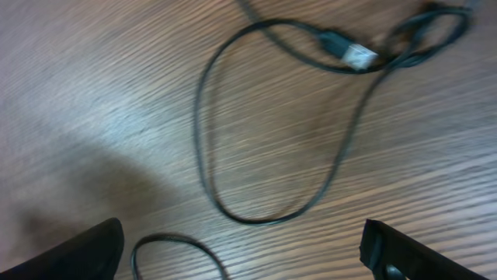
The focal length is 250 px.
In the hand cam, gripper up or down to aim squarely at the small connector?
1) up
2) down
Answer: 1)
Where's the small connector relative to the claw, left or right?
1) right
2) left
Answer: 1)
What's the remaining forward stroke to the small connector?
1) 8 centimetres
2) 12 centimetres
Answer: 1)
